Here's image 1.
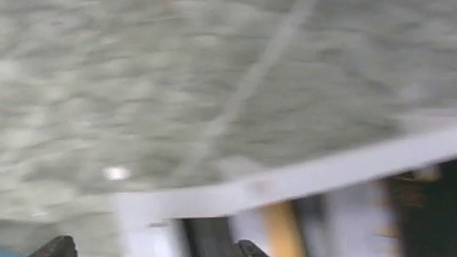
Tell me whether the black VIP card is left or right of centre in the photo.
right
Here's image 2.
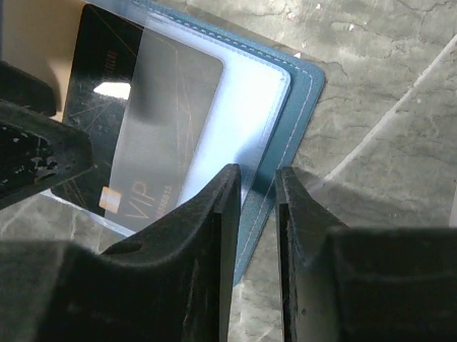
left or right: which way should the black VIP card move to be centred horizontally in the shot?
right
